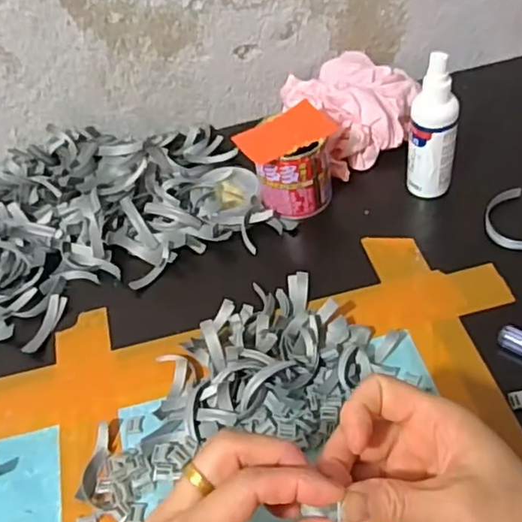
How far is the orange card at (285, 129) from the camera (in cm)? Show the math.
Edge pixels: (245, 156), (326, 114)
Physical size ≈ 7.8 cm
Size in the image = √((326 - 245)² + (156 - 114)²) = 91 px
Focal length ≈ 600 px
Distance from the camera = focal length · physical size / size in the image = 600 · 7.8 / 91 = 51.4 cm
